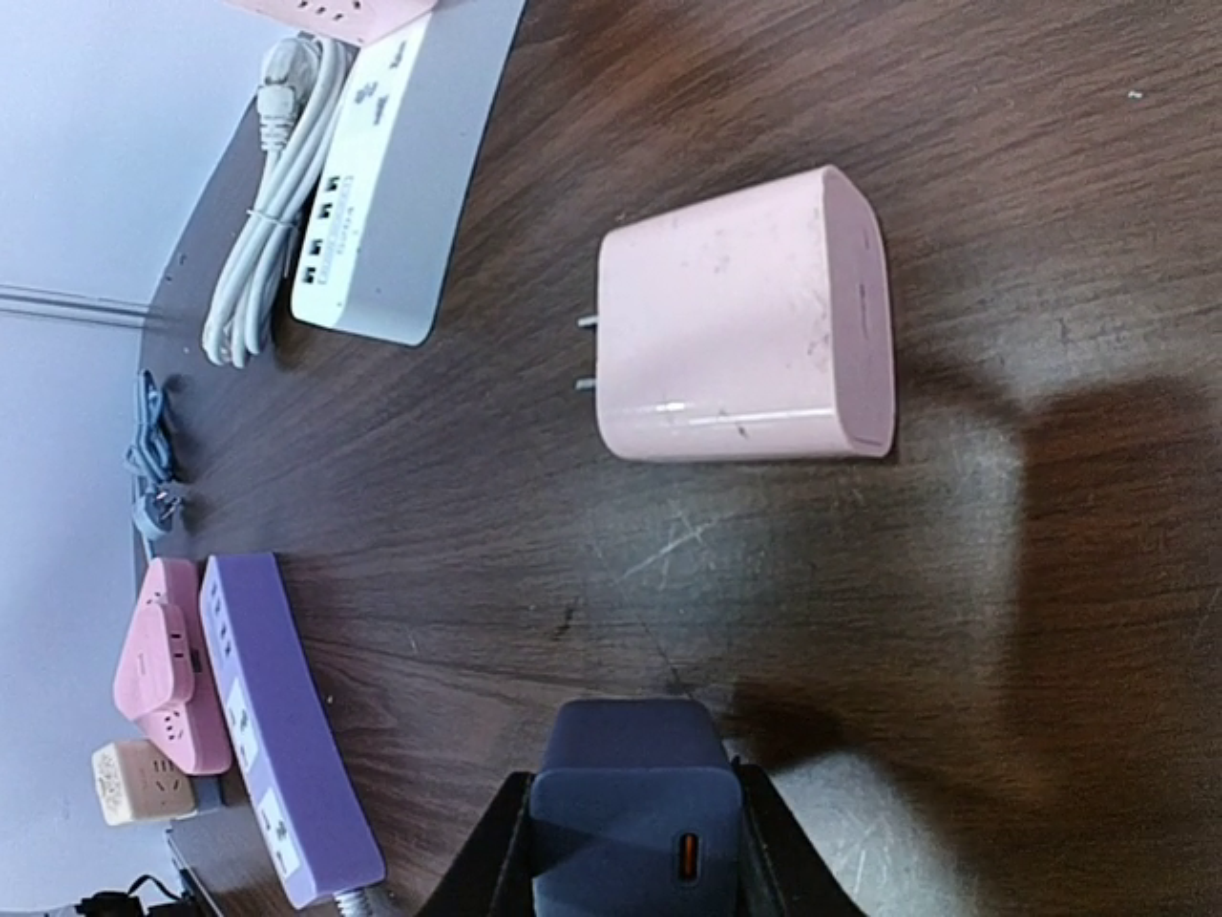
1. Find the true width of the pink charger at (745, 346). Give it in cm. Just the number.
4.9
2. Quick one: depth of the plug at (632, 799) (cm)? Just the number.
7.7
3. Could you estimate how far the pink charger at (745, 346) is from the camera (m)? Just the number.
0.087
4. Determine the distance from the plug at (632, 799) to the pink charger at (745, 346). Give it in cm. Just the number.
6.3
